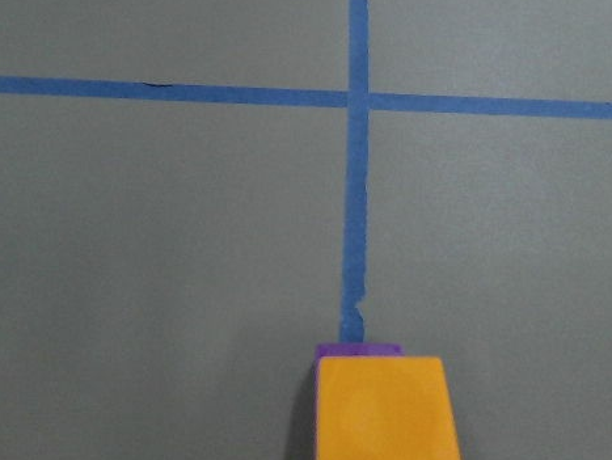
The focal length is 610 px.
How far into the scene is the spot at pixel (x=505, y=442), counting from the camera?
Options: 11 centimeters | 89 centimeters | 22 centimeters | 44 centimeters
=> 22 centimeters
Which is closest to the camera between the spot at pixel (x=249, y=308) and the spot at pixel (x=433, y=11)?
Options: the spot at pixel (x=249, y=308) | the spot at pixel (x=433, y=11)
=> the spot at pixel (x=249, y=308)
Along the viewing direction, how far away is the spot at pixel (x=20, y=146)?
Options: 28 centimeters | 58 centimeters
=> 28 centimeters
What's the spatial distance between the spot at pixel (x=224, y=138) and the spot at pixel (x=125, y=142)?
Options: 4 centimeters | 16 centimeters | 9 centimeters | 2 centimeters
=> 4 centimeters
Which sits in front relative to the camera, the spot at pixel (x=125, y=142) or the spot at pixel (x=126, y=378)?
Options: the spot at pixel (x=125, y=142) | the spot at pixel (x=126, y=378)
=> the spot at pixel (x=126, y=378)
Say how far the spot at pixel (x=249, y=308) is from the spot at pixel (x=20, y=146).
Options: 13 centimeters | 62 centimeters | 29 centimeters
=> 13 centimeters
